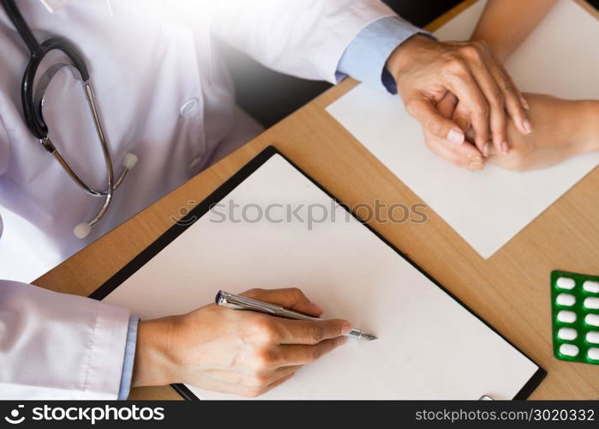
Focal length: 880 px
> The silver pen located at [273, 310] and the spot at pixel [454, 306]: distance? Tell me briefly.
15.5cm
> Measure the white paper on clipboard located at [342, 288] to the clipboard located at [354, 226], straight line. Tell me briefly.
It comes to 5.8cm.
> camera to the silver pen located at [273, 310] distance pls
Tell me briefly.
About 68.6cm from the camera.
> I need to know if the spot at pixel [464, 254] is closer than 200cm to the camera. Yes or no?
Yes
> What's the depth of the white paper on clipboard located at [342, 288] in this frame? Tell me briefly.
Roughly 73.4cm.
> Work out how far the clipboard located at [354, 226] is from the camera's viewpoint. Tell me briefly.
Depth: 75.9cm.
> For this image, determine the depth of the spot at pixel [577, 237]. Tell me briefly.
The spot at pixel [577, 237] sits about 76.3cm away.
